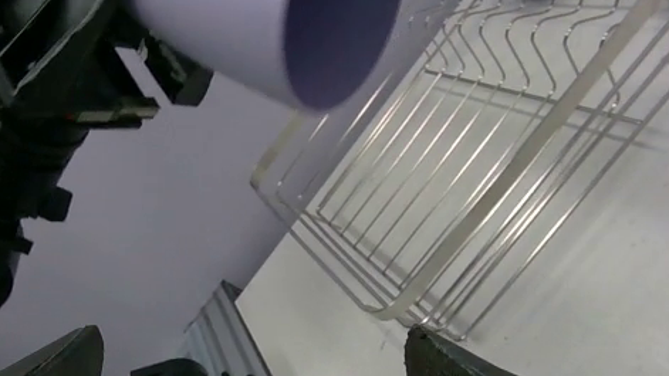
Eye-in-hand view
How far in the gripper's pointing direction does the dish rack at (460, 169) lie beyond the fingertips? About 32.1 centimetres.
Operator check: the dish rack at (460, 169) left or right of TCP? Right, judging by the image.
